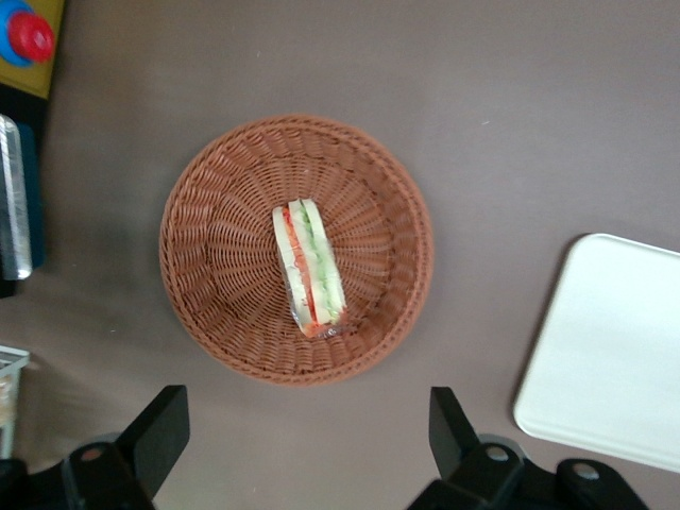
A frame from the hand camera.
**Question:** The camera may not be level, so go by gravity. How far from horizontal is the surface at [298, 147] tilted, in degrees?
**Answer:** 61

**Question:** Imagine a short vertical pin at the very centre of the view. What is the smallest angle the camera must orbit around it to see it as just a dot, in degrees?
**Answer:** 9

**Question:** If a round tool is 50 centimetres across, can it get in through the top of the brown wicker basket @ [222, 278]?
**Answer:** No.

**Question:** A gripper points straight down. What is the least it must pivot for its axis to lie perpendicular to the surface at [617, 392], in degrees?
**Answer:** 0

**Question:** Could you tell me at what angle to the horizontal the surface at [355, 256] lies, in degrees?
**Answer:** 4

